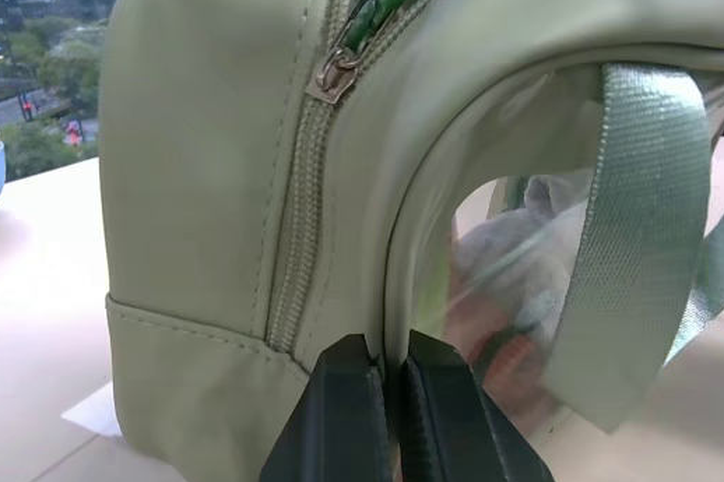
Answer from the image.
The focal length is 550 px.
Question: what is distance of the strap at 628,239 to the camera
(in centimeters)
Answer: Approximately 8.3 centimeters

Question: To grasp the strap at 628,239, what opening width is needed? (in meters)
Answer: Approximately 0.017 meters

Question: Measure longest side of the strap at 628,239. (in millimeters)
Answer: Approximately 59 millimeters

